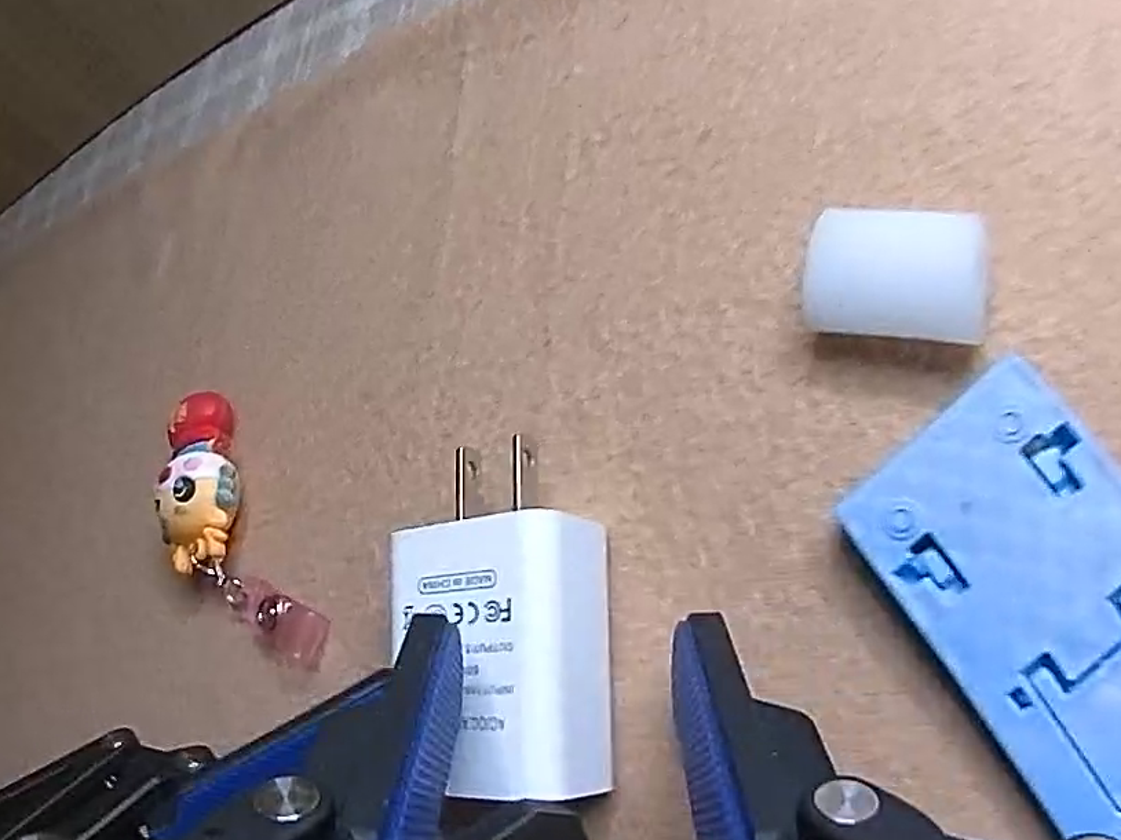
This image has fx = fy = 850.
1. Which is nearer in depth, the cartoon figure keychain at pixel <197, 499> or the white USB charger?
the white USB charger
